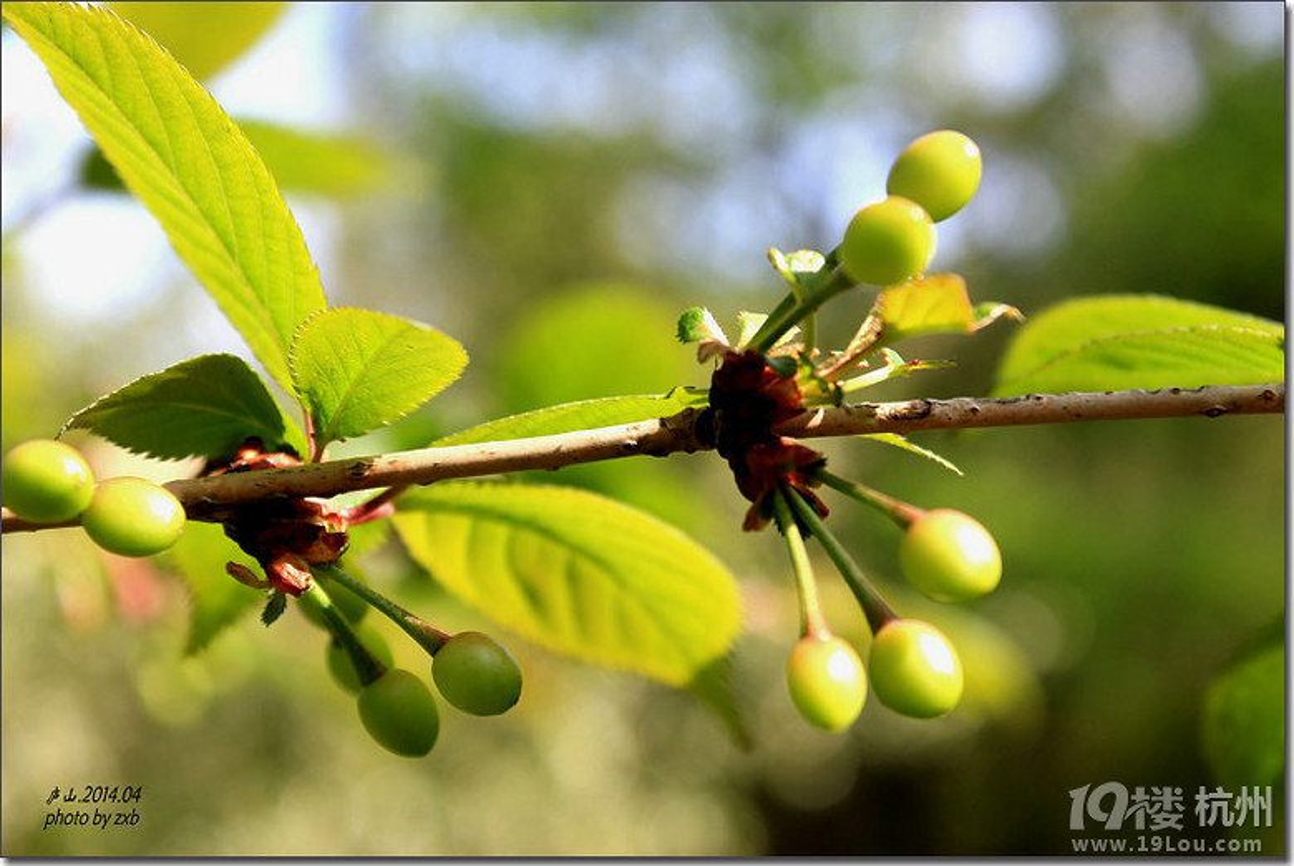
I'd like to know the distance between the fruit stem @ [845, 566] and the unripe green cherry @ [133, 516]. Round it. Answer in a sentence.
Taking depth into account, the fruit stem @ [845, 566] and the unripe green cherry @ [133, 516] are 7 cm apart.

Range to the green fruit cluster @ [911, 209]? Round it. Answer in a sentence.
Relative to the camera, the green fruit cluster @ [911, 209] sits at a depth of 13 cm.

